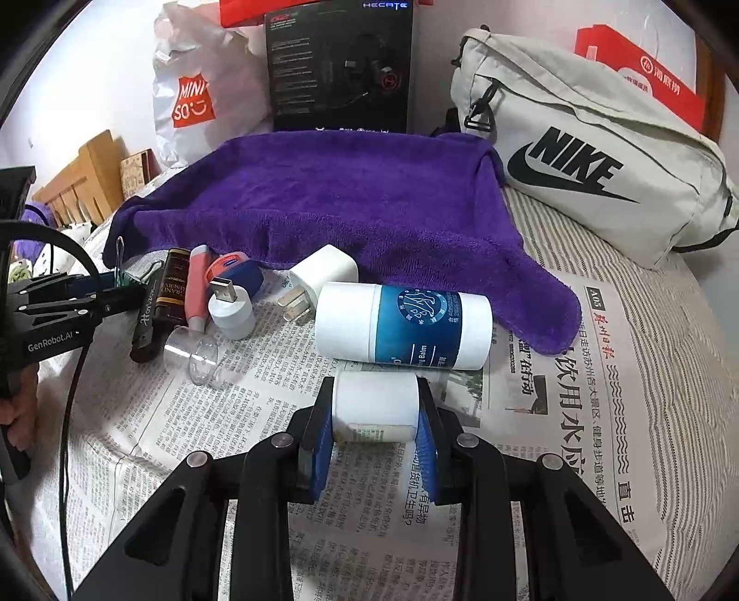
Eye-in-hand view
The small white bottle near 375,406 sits 97 millimeters from the camera.
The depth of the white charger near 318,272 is 142 millimeters.
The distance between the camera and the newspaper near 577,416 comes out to 112 millimeters.
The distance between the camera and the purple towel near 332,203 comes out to 228 millimeters.
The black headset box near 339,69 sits 277 millimeters from the camera.
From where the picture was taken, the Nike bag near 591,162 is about 182 millimeters away.
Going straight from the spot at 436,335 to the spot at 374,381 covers 31 millimeters.
